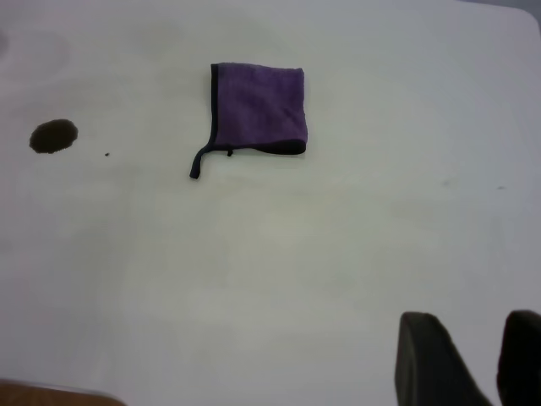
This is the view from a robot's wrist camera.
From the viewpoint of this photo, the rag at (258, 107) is 594 mm away.
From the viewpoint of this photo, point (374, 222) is 534 mm away.
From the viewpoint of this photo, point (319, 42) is 661 mm away.
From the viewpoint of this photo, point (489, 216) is 543 mm away.
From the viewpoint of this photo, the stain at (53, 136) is 574 mm away.
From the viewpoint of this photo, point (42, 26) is 657 mm away.
